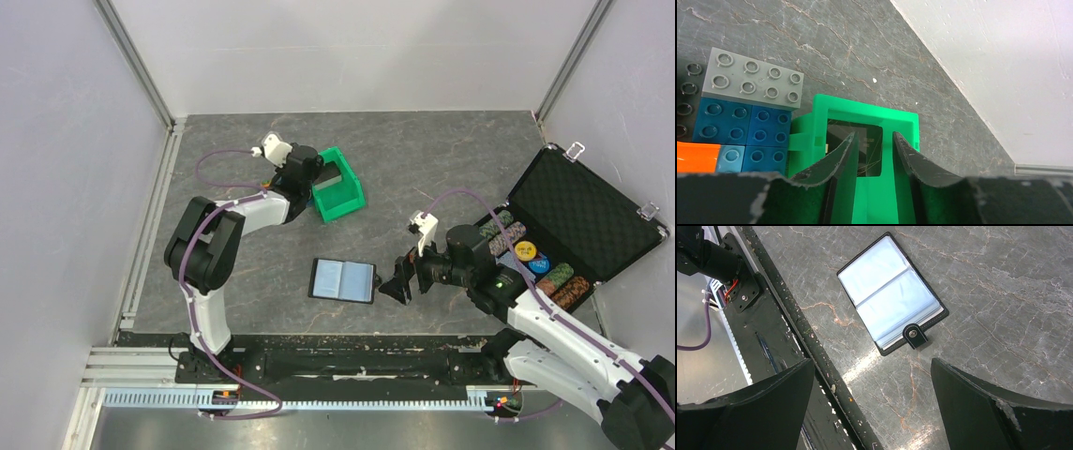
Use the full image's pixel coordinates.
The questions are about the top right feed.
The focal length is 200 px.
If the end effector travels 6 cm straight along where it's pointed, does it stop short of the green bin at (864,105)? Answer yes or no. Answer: no
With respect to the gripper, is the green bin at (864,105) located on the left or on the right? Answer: left
